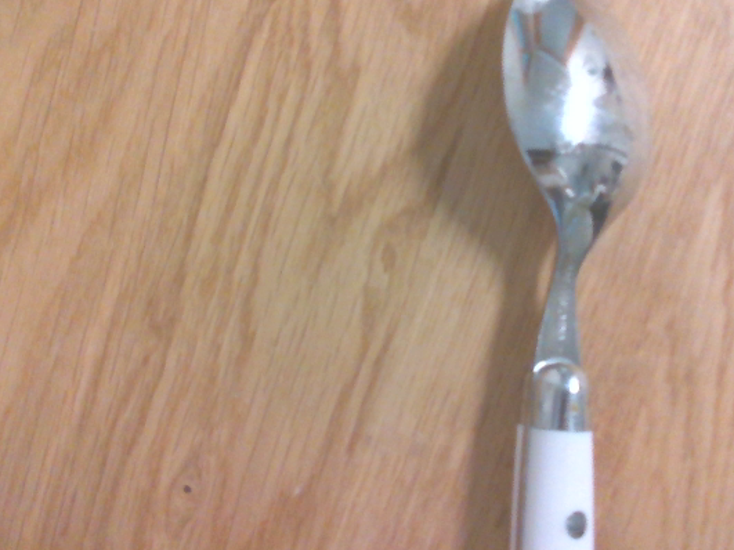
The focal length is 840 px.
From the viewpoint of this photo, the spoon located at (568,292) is 6.0in away.
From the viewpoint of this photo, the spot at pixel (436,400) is 6.4in away.
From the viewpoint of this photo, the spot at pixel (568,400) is 5.8in away.
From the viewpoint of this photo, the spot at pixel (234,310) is 6.5in away.
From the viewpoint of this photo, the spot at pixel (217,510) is 6.4in away.
